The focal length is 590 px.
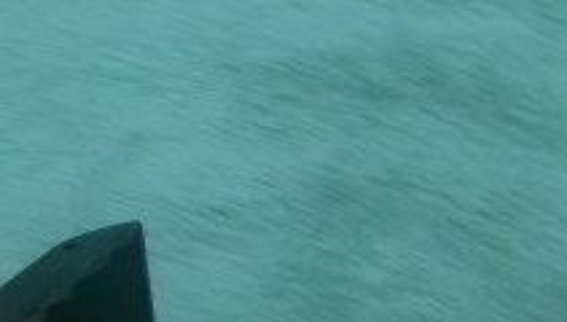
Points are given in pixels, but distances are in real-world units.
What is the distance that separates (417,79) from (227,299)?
72mm

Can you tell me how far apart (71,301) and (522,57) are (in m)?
0.123

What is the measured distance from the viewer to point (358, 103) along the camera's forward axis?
0.147 m

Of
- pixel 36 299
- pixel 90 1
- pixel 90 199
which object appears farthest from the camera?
pixel 90 1

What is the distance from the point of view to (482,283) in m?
0.119

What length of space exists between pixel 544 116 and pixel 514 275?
0.140 ft

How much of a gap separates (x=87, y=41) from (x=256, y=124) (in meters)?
0.056

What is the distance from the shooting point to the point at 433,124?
0.461ft

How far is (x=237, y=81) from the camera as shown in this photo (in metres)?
0.156

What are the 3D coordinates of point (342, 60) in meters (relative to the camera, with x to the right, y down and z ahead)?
(0.016, -0.026, 0.155)

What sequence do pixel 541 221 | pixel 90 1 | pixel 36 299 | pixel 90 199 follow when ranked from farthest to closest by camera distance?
1. pixel 90 1
2. pixel 90 199
3. pixel 541 221
4. pixel 36 299

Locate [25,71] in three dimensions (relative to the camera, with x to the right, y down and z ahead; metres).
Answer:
(-0.067, -0.023, 0.169)

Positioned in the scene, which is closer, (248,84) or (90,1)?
(248,84)

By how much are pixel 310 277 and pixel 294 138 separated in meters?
0.036

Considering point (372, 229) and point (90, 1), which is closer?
point (372, 229)

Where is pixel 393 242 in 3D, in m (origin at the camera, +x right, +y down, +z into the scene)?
(0.025, 0.018, 0.127)

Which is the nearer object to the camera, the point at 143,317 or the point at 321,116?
the point at 143,317

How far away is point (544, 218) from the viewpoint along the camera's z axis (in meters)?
0.124

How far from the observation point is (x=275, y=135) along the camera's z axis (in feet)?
0.479

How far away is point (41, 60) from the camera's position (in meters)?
0.170

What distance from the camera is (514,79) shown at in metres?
0.144

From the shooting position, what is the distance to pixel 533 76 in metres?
0.143

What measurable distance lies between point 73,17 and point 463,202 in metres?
0.120
